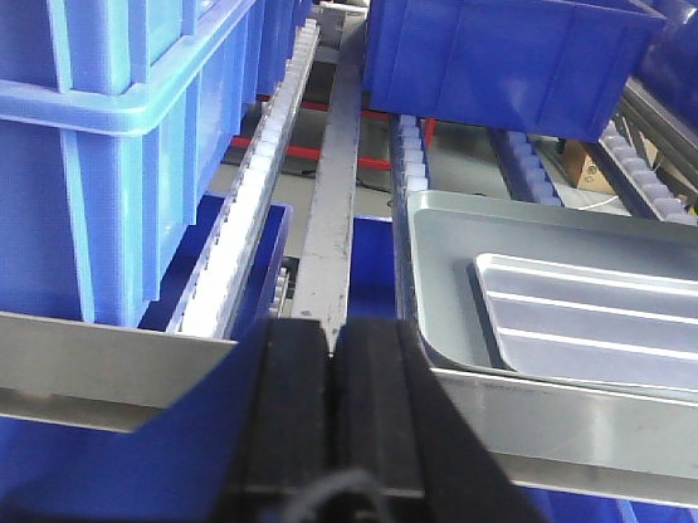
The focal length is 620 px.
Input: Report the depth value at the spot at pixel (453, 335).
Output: approx. 42.4 cm
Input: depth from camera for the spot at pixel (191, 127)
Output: approx. 46.7 cm
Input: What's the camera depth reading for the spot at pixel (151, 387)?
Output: approx. 39.5 cm
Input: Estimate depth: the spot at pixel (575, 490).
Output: approx. 44.3 cm
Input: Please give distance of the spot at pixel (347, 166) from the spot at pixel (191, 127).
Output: approx. 18.9 cm
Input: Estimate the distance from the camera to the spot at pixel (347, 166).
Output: approx. 61.4 cm
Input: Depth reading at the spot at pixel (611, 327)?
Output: approx. 48.5 cm
